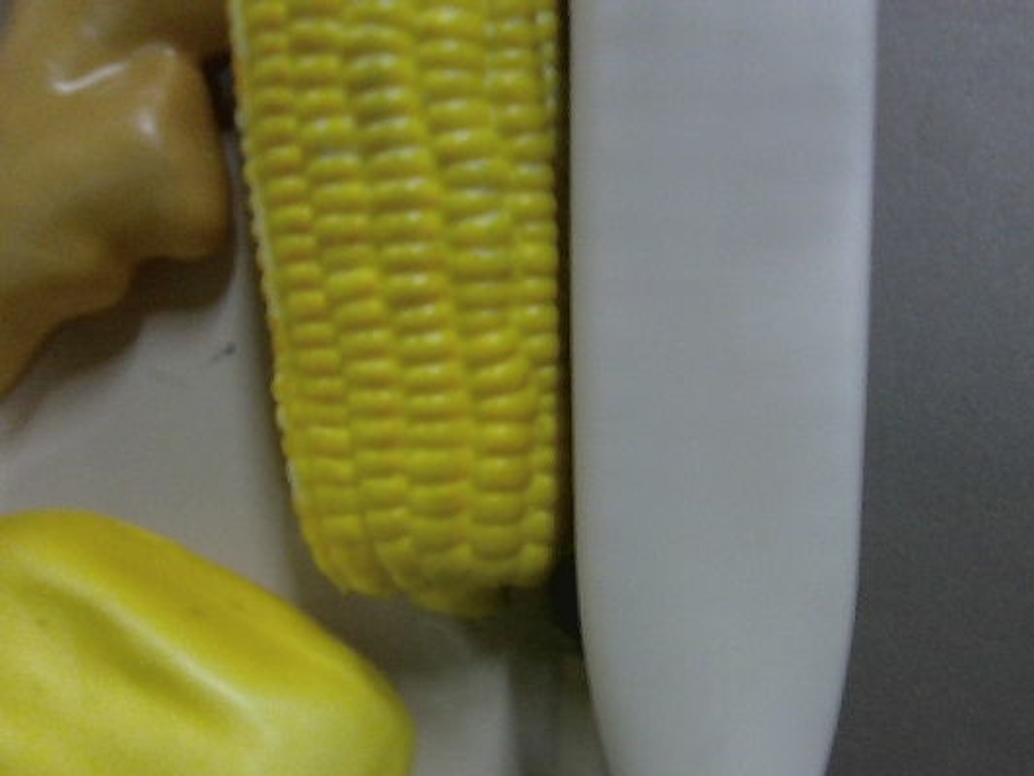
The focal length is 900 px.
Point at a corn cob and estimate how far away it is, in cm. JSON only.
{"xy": [399, 117], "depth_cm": 13.1}
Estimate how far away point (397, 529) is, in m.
0.138
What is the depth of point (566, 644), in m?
0.183
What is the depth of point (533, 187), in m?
0.134
